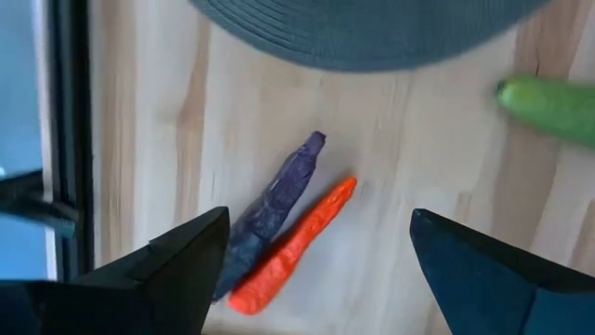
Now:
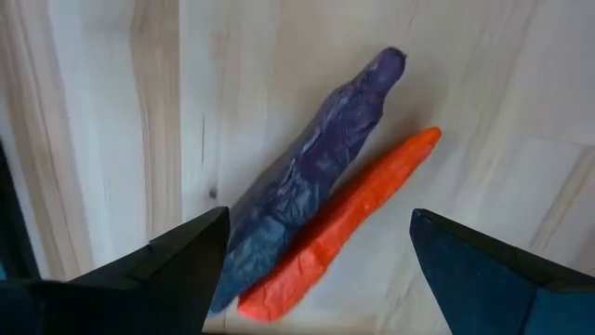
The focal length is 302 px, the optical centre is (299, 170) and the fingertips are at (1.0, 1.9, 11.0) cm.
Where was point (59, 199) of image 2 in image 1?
[118, 225]
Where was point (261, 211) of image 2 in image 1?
[244, 227]
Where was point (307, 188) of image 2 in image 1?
[272, 213]
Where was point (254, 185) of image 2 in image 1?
[242, 214]
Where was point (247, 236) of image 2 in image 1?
[235, 245]
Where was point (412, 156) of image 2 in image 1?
[341, 194]
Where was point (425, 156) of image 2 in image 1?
[350, 195]
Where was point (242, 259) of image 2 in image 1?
[232, 259]
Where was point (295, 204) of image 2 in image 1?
[265, 223]
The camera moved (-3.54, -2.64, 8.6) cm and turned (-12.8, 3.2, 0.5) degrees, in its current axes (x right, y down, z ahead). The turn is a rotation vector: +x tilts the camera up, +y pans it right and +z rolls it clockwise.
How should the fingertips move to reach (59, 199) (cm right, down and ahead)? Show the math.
In image 1: (118, 225)
Lens distortion: small
With the camera's turn undone = (118, 225) rotated by (12.8, -3.2, -0.5) degrees = (98, 159)
Shift in y = 159 - 199 = -40 px
Pixels from centre = 159 - 170 = -11 px
Depth = (focal length · move down - pixels from centre · move ahead) / shift = (302 · (-2.64) - (-11) · 8.6) / (-40) = (-797.28 - (-94.6)) / (-40) = -702.68 / (-40) = 17.6 cm
Right of the camera ≈ -14.2 cm
Down from the camera ≈ 1.7 cm
Offset = (right, down, depth) - fingertips = (-14.2, 1.7, 17.6) - (1.0, 1.9, 11.0) = (-15.2, -0.2, 6.6) cm
Between the fingers? no
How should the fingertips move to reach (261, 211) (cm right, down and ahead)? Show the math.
In image 1: (244, 227)
Lens distortion: small
With the camera's turn undone = (244, 227) rotated by (12.8, -3.2, -0.5) degrees = (228, 160)
Shift in y = 160 - 211 = -51 px
Pixels from centre = 160 - 170 = -10 px
Depth = (focal length · move down - pixels from centre · move ahead) / shift = (302 · (-2.64) - (-10) · 8.6) / (-51) = (-797.28 - (-86)) / (-51) = -711.28 / (-51) = 13.9 cm
Right of the camera = (x - centre x) · depth / focal length = (261 - 299) · 13.9 / 302 = -1.7 cm
Down from the camera = (y - centre y) · depth / focal length = (211 - 170) · 13.9 / 302 = 1.9 cm
Offset = (right, down, depth) - fingertips = (-1.7, 1.9, 13.9) - (1.0, 1.9, 11.0) = (-2.7, 0.0, 2.9) cm
Between the fingers? no
